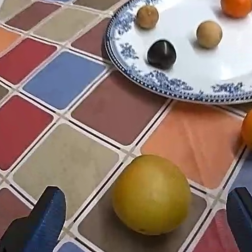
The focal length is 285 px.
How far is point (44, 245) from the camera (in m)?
0.090
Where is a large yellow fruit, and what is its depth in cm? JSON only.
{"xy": [151, 201], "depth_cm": 15.4}
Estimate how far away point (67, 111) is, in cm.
25.5
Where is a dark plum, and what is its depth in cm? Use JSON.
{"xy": [161, 54], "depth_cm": 26.0}
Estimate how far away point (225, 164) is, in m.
0.208
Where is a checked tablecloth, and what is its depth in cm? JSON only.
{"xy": [65, 82], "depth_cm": 28.0}
